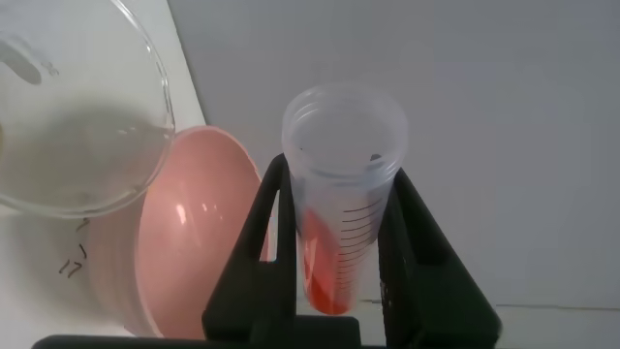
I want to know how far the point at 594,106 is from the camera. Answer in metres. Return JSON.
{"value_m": 0.245}
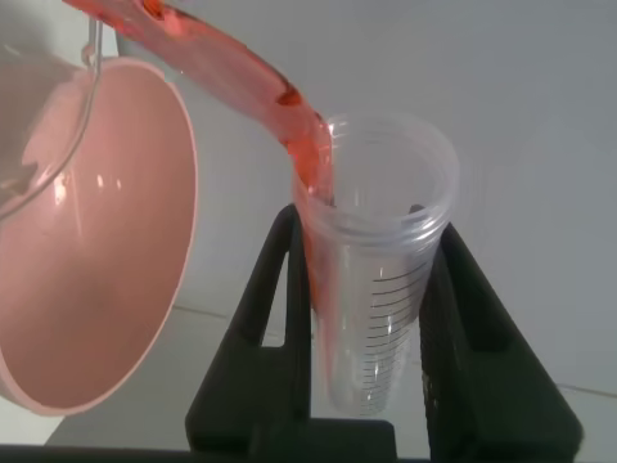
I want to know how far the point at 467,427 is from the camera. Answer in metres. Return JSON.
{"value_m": 0.066}
